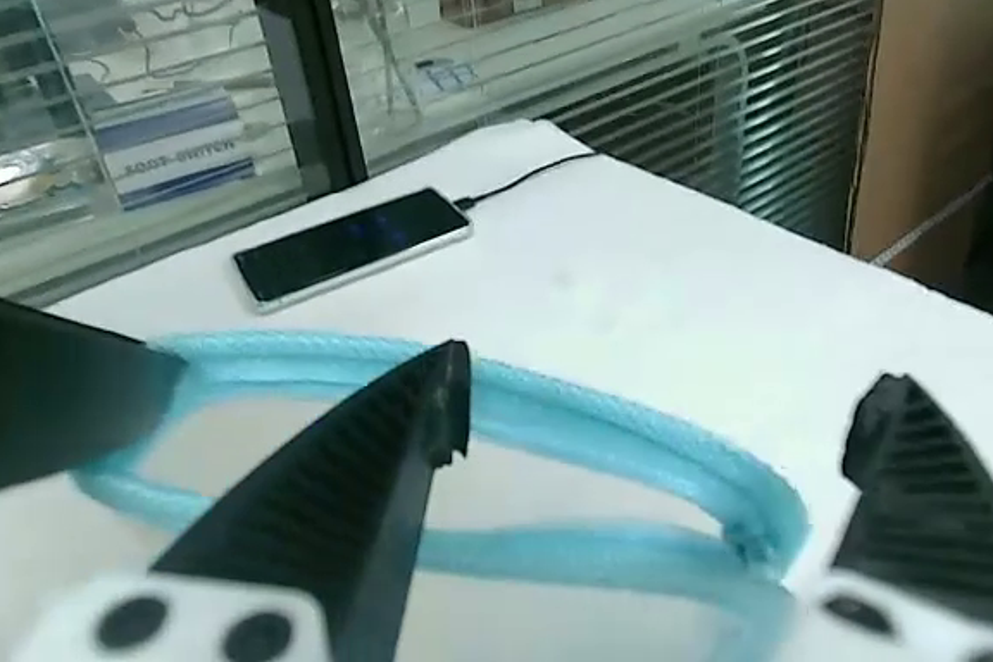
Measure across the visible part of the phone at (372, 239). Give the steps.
Real size ~ 16.4 cm
Endpoints: (246, 283), (459, 209)
Size in pixels = sqrt((459 - 246)**2 + (283 - 209)**2) = 225 px
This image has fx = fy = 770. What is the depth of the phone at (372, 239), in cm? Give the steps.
Distance = focal length * real size / size in pixels = 770 * 16.4 / 225 = 56.1 cm
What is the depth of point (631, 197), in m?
0.606
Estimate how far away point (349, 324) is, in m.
0.498
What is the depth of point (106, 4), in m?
0.593
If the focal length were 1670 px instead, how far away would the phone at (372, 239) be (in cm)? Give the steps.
Distance = focal length * real size / size in pixels = 1670 * 16.4 / 225 = 121.7 cm
